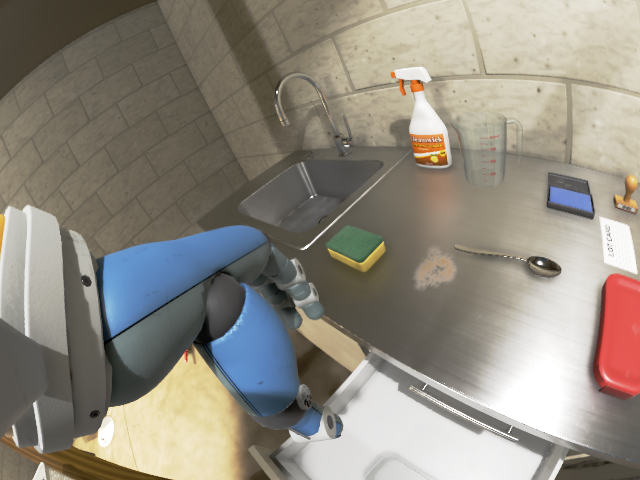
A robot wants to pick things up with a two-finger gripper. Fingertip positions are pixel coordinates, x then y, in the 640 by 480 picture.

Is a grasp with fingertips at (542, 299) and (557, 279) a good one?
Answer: No

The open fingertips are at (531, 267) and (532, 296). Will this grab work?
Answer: No

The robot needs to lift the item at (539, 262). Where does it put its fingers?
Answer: [[518, 275], [519, 253]]

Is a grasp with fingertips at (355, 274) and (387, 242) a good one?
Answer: Yes

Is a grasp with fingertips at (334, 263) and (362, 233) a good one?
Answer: Yes

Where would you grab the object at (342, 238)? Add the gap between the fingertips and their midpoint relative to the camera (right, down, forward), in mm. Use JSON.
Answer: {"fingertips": [[344, 268], [386, 243]], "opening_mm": 90, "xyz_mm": [82, 29, 435]}

